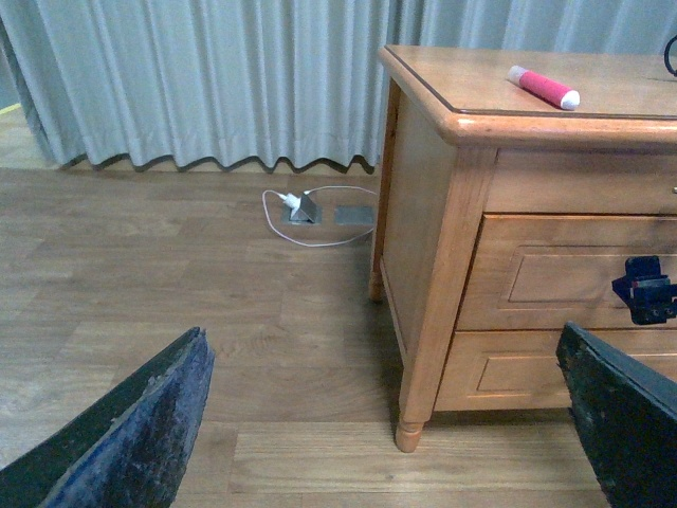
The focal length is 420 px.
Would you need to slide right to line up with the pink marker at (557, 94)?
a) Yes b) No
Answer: a)
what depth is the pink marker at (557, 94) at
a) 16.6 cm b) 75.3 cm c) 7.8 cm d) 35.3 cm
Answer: d)
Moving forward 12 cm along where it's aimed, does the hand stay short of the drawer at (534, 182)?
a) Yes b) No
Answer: a)
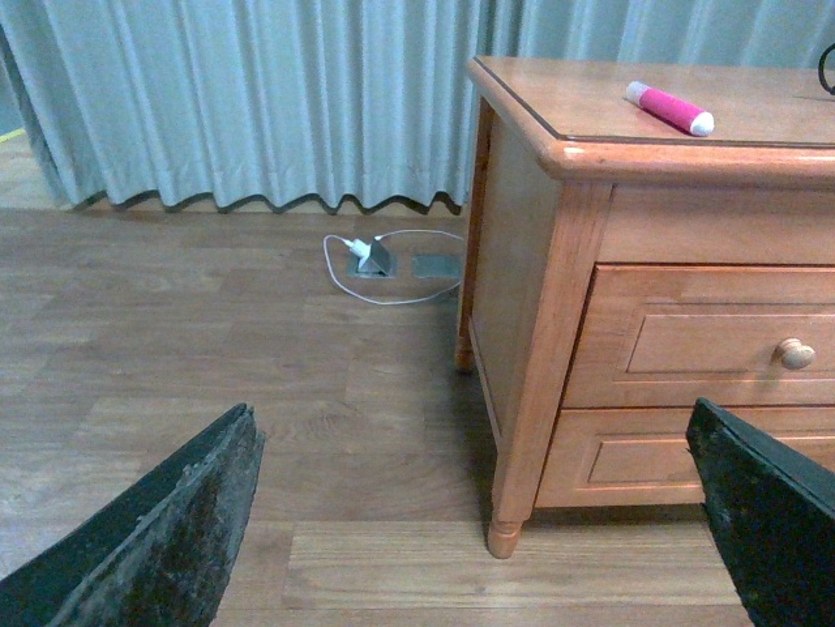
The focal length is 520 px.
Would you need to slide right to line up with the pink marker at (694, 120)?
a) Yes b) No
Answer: a)
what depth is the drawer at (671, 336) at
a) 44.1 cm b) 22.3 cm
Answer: a)
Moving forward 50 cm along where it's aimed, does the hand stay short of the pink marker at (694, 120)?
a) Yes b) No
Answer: b)
